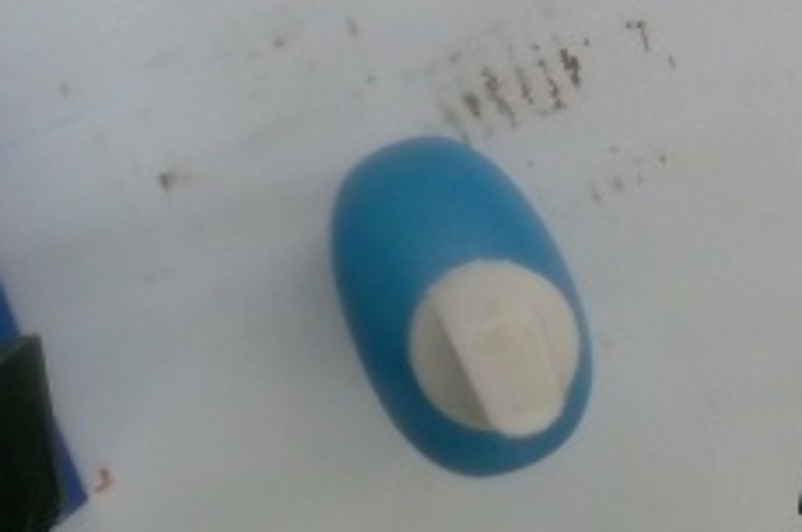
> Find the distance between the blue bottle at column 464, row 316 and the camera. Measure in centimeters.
14.2
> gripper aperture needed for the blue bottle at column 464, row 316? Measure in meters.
0.049
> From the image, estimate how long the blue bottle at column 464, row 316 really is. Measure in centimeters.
8.2
